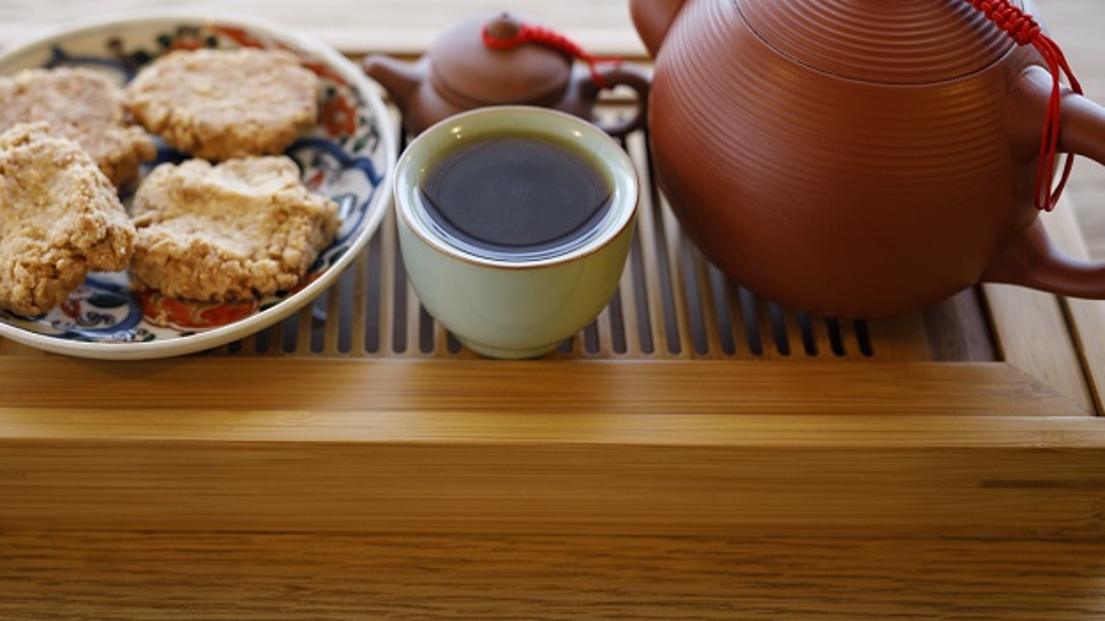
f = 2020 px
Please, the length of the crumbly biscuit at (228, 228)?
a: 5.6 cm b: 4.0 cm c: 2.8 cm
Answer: a: 5.6 cm
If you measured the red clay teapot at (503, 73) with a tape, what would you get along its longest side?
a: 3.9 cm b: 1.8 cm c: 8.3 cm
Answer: c: 8.3 cm
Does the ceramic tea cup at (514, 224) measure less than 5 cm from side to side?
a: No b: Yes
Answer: a: No
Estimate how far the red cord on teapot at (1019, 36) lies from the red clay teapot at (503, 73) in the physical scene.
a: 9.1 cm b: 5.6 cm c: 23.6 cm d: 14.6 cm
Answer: d: 14.6 cm
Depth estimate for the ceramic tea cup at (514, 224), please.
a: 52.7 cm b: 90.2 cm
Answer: a: 52.7 cm
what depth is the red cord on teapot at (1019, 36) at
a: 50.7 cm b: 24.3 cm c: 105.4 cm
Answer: a: 50.7 cm
